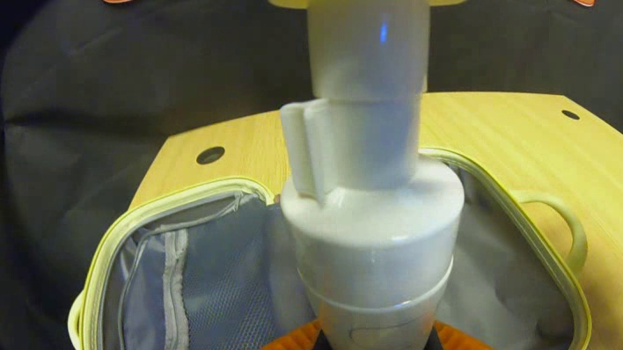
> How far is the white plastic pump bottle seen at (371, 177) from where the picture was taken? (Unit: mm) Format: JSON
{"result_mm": 70}
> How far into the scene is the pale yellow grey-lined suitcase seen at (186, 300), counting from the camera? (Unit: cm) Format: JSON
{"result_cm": 23.1}
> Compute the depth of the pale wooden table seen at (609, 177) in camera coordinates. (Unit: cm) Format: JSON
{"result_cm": 30.4}
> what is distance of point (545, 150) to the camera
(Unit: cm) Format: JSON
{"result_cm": 39.3}
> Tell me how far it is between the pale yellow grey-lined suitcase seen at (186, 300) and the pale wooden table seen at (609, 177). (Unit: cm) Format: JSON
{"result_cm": 69.4}
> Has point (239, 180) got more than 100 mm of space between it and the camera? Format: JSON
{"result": true}
